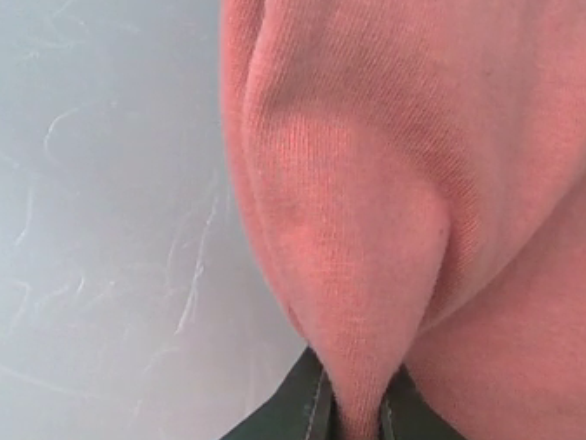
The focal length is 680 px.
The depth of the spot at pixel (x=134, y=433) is 40.6 centimetres.
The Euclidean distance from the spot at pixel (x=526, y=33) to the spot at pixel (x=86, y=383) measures 32.6 centimetres.
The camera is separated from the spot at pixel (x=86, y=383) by 39.3 centimetres.
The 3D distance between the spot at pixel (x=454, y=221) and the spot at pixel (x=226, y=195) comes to 36.5 centimetres.
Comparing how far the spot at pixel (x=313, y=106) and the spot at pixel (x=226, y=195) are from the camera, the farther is the spot at pixel (x=226, y=195).
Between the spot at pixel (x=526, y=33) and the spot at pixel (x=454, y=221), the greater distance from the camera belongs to the spot at pixel (x=526, y=33).
